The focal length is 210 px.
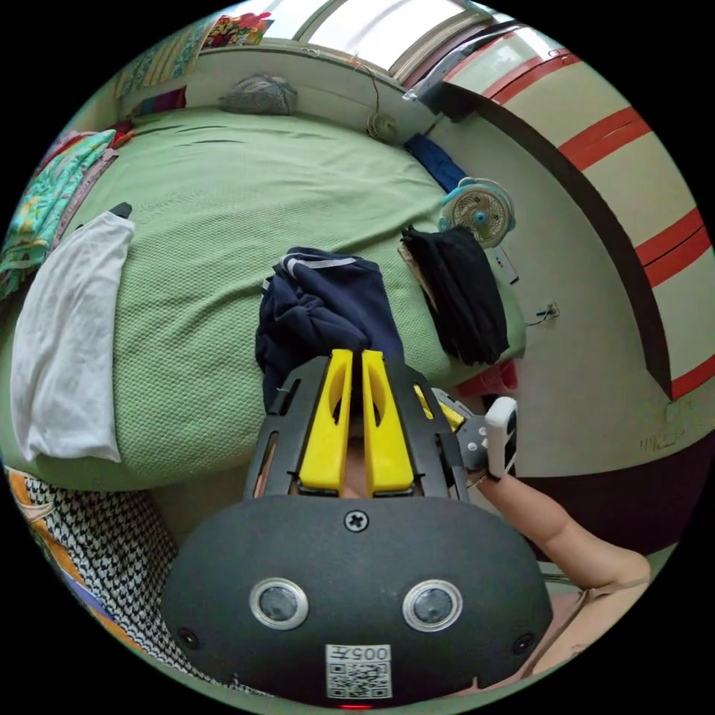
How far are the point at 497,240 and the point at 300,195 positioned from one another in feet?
2.602

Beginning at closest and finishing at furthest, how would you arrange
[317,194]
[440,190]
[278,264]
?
1. [278,264]
2. [317,194]
3. [440,190]

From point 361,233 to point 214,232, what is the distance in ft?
1.144

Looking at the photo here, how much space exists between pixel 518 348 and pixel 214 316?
1.162 metres

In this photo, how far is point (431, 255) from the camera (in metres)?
0.462

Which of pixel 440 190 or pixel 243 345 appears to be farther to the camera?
pixel 440 190

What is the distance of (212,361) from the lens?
0.896ft

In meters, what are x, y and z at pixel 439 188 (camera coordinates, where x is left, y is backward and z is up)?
(-0.495, -0.999, 1.098)

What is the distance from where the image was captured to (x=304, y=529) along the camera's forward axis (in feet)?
0.149

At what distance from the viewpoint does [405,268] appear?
521 mm

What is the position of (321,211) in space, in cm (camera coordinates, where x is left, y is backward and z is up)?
(10.5, -45.6, 39.1)

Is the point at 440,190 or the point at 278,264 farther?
the point at 440,190

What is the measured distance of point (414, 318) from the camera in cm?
48.9

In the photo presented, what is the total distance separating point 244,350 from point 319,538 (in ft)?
1.040

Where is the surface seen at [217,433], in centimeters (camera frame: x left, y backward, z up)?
(21.8, -26.1, -11.0)

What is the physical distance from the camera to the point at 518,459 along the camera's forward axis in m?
1.181

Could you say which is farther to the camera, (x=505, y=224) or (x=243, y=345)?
(x=505, y=224)

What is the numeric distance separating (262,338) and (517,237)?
1444 millimetres

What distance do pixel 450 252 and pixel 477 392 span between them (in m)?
0.965

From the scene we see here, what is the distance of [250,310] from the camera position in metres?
0.318

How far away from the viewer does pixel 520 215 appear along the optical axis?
0.846m

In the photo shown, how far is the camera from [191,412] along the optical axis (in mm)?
244

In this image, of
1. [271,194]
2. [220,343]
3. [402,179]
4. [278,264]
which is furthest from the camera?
[402,179]
